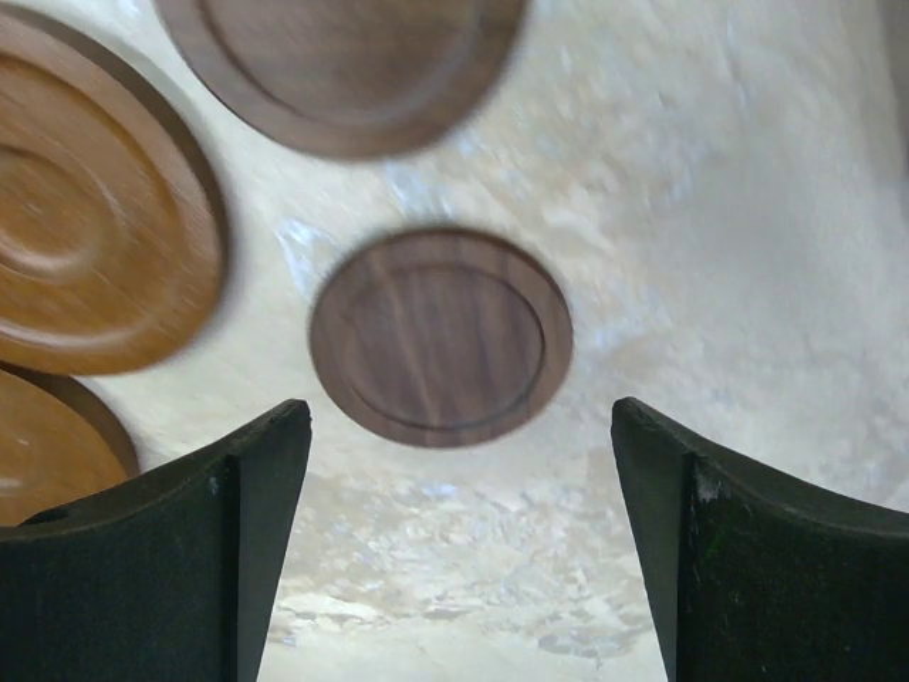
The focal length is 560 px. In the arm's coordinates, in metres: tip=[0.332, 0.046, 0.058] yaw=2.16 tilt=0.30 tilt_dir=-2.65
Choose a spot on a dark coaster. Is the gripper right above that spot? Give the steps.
Dark coaster: pixel (441, 337)
Going straight down, the gripper lands at: (456, 324)
Error right in the picture ≈ -0.006 m
Error up in the picture ≈ -0.005 m
Picture right, in the arm's axes = (cos(yaw), sin(yaw)) = (cos(2.16), sin(2.16)) = (-0.556, 0.831)
Picture up, in the arm's axes = (-sin(yaw), cos(yaw)) = (-0.831, -0.556)
Move = error right × picture right + error up × picture up = -0.006 × (-0.556, 0.831) + (-0.005) × (-0.831, -0.556) = (0.007, -0.002) m
Target = tip + move = (0.332, 0.046) + (0.007, -0.002) = (0.339, 0.044) m
Length of the move = √(0.007² + (-0.002)²) = 0.007 m
Lined up (within 0.02 m)? 0.007 < 0.02, so yes
